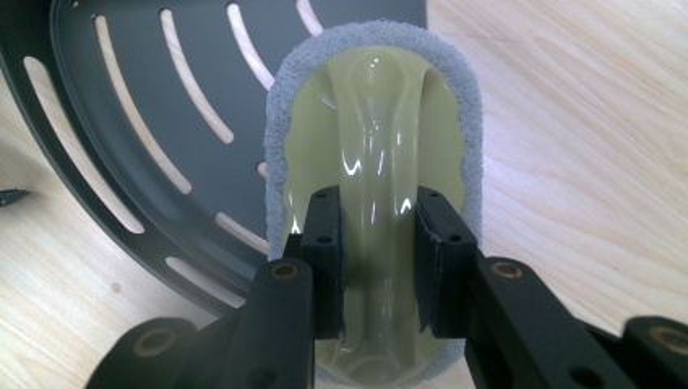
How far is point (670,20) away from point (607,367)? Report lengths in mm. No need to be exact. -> 236 millimeters
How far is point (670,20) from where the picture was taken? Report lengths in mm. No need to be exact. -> 193 millimeters
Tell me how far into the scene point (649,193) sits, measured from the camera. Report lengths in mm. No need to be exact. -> 201 millimeters
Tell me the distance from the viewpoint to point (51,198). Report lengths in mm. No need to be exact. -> 220 millimeters
